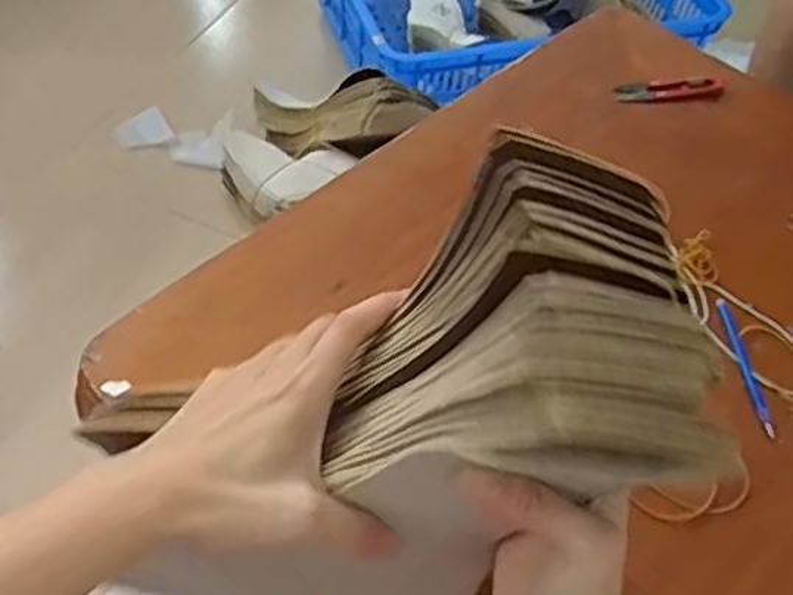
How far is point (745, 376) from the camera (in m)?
0.571
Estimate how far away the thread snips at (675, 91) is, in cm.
74.8
